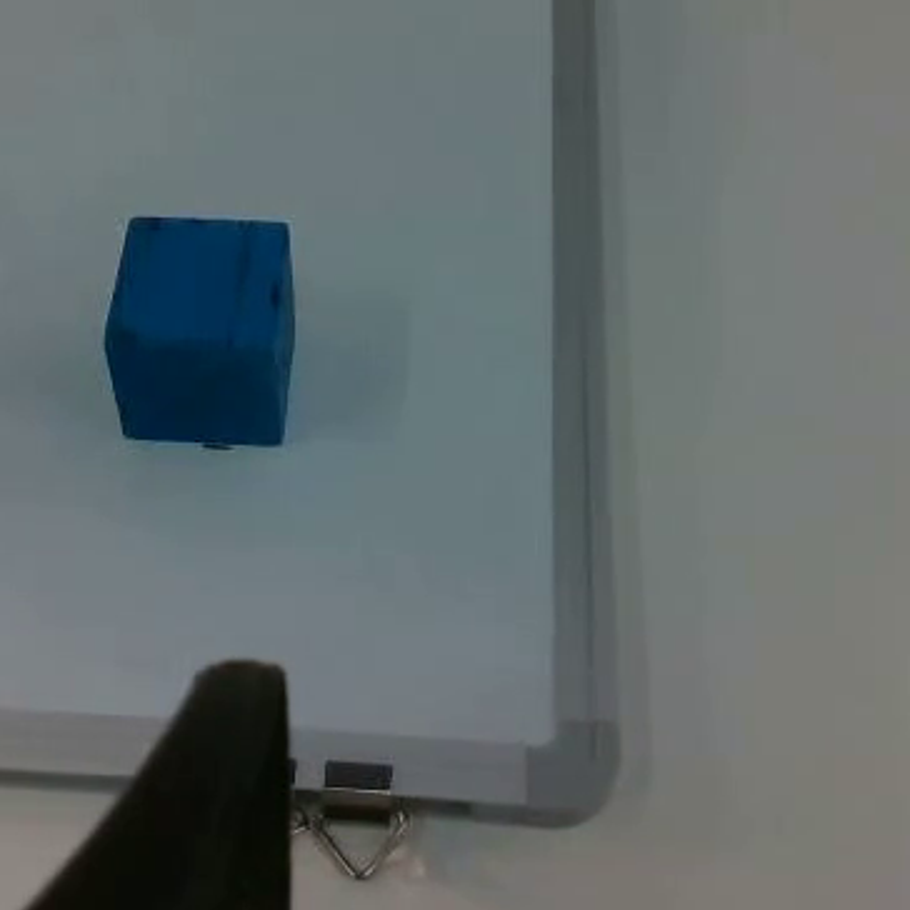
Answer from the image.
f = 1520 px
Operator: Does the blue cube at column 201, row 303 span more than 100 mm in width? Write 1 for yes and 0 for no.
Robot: 0
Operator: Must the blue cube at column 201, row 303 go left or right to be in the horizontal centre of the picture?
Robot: right
